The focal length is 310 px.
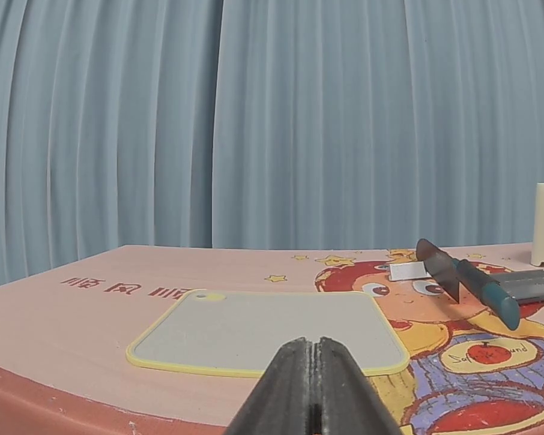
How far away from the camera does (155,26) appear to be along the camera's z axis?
1.215m

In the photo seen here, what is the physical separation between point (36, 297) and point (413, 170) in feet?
3.965

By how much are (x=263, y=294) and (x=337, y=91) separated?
978mm

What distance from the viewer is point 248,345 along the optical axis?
293 mm

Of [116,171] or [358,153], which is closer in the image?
[358,153]

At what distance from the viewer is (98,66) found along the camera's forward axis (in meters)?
1.274

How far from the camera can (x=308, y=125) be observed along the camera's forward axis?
3.891ft

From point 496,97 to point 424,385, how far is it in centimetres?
137.6

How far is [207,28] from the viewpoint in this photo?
1171mm

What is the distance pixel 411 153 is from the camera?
45.07 inches

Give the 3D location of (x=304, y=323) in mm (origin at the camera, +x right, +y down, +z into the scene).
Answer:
(34, 116, 335)

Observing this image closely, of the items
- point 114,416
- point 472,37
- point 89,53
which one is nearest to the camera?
point 114,416

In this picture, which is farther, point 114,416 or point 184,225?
point 184,225

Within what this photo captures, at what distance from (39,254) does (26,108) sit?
749 millimetres

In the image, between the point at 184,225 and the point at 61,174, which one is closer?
the point at 184,225

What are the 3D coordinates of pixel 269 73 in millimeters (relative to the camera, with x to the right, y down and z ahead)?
(-15, -565, 1157)

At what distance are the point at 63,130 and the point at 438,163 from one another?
5.556ft

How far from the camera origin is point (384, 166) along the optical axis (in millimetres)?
1163

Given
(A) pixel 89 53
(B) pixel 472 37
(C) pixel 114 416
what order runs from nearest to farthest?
(C) pixel 114 416 → (B) pixel 472 37 → (A) pixel 89 53

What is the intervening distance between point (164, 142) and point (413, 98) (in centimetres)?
103.6

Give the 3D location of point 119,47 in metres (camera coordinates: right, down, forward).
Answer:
(-0.713, -0.758, 1.238)

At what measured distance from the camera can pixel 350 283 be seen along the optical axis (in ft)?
1.577

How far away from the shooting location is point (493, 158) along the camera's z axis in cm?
112.0
